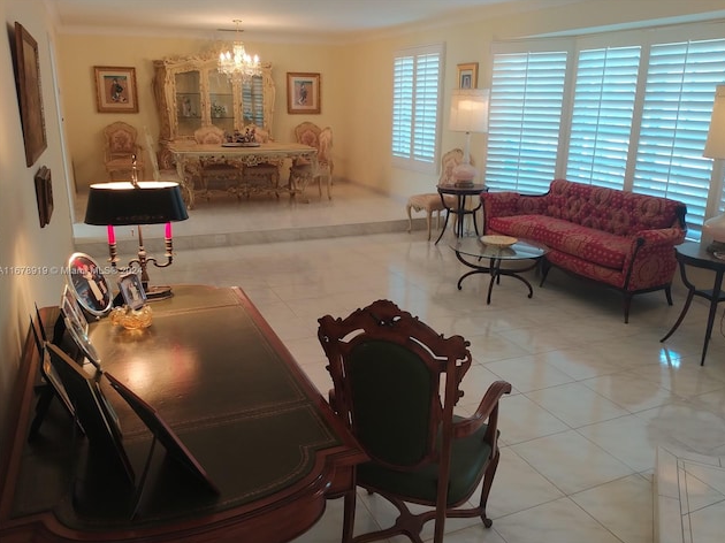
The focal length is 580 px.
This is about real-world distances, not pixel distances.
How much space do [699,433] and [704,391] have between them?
1.60ft

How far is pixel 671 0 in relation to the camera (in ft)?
14.2

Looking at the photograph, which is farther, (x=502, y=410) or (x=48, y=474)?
(x=502, y=410)

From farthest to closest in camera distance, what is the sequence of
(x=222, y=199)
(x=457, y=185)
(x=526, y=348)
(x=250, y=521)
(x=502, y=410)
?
(x=222, y=199), (x=457, y=185), (x=526, y=348), (x=502, y=410), (x=250, y=521)

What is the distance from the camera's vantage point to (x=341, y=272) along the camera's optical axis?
211 inches

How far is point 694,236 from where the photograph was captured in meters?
4.58

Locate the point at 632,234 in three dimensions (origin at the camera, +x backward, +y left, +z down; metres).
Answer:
(-4.67, -2.17, -0.30)

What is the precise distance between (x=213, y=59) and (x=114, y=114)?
1.65 m

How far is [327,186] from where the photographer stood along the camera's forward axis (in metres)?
9.17

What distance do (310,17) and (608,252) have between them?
186 inches

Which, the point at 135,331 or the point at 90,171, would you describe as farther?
the point at 90,171

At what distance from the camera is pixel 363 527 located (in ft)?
7.11

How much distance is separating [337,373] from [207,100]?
7897mm

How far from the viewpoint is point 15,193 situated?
1950 mm

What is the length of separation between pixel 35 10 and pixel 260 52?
18.2ft

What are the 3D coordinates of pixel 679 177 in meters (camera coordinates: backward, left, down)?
(-4.58, -2.49, -0.74)

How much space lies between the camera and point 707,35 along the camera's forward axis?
4.25 metres

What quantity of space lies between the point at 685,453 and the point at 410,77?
626 cm

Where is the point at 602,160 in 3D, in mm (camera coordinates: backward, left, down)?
(-5257, -2168, -1003)

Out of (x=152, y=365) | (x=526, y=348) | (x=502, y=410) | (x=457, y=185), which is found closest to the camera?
(x=152, y=365)

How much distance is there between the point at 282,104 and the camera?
937 cm

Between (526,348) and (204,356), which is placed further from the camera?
(526,348)

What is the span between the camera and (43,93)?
11.3ft
